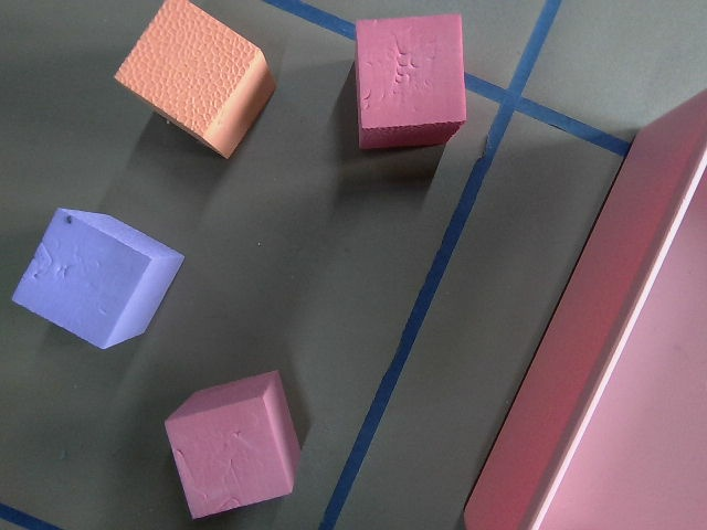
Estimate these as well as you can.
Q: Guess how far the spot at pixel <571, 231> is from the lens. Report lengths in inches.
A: The camera is 13.6 inches from the spot at pixel <571, 231>.
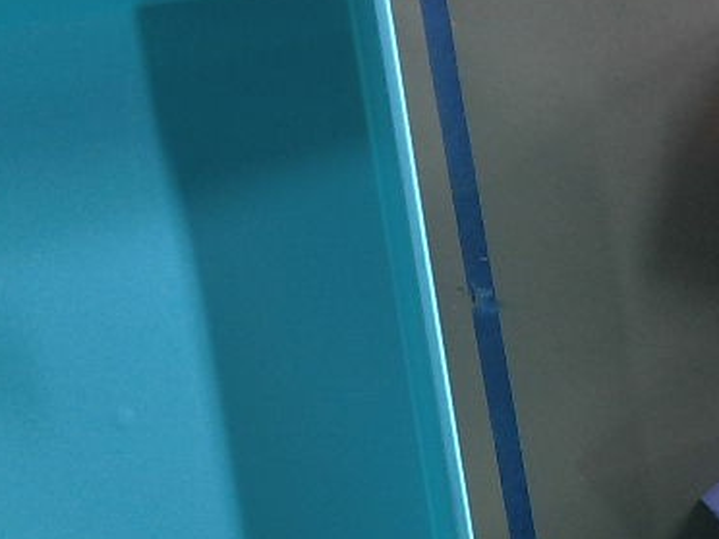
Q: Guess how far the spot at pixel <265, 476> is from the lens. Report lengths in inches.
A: The camera is 13.5 inches from the spot at pixel <265, 476>.
